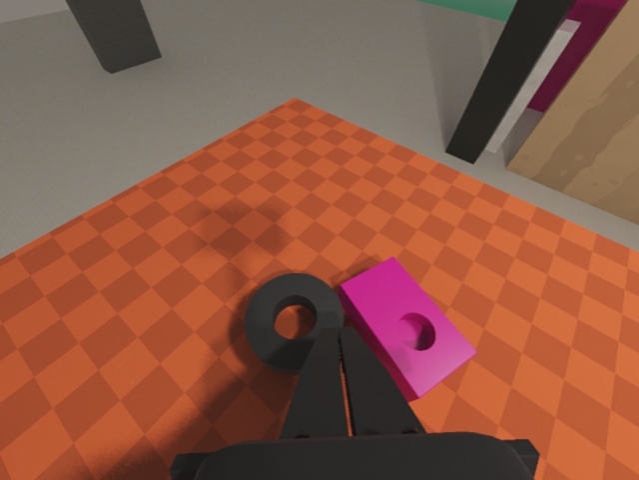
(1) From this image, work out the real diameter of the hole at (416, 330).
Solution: 0.026m
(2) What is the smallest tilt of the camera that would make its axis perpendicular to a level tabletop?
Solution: 36 deg
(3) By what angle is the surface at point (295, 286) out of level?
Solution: 0 deg
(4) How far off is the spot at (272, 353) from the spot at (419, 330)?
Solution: 0.105m
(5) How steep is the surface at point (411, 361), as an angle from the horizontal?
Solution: 0 deg
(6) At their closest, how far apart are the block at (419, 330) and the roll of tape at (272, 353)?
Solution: 0.004m
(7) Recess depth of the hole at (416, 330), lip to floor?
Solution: 0.013m
